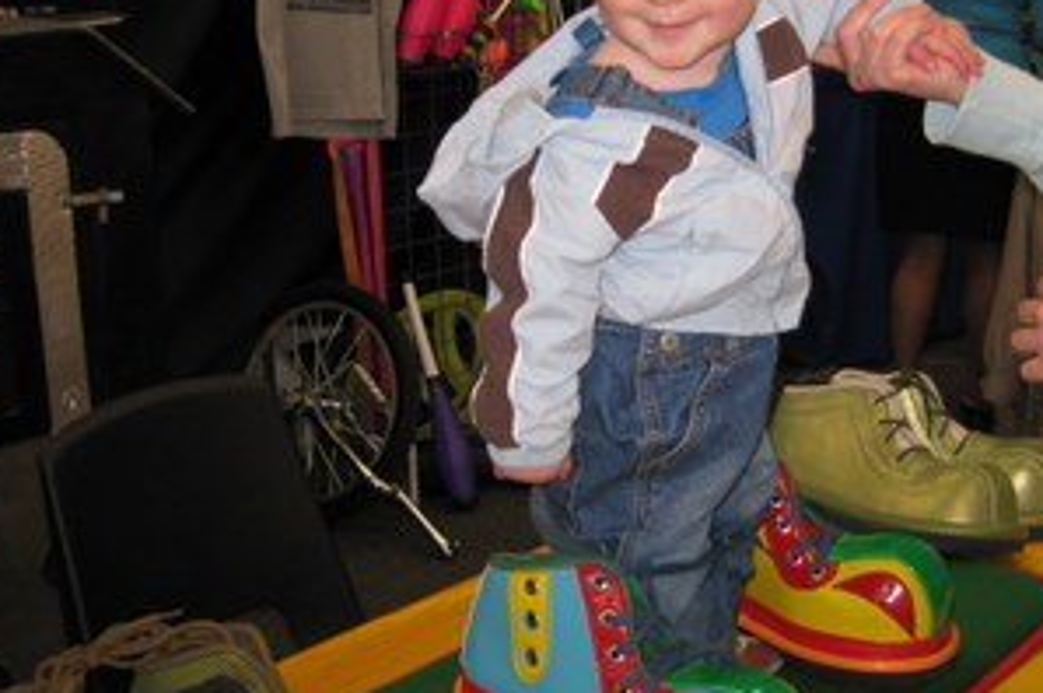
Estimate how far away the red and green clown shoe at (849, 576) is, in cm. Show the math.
Edges: (754, 547), (960, 648)
Actual size across the view ≈ 21.3 cm
Size in the image = sqrt((960 - 754)^2 + (648 - 547)^2) = 229 px
Focal length ≈ 1490 px
Depth = focal length * actual size / size in the image = 1490 * 21.3 / 229 = 138.6 cm
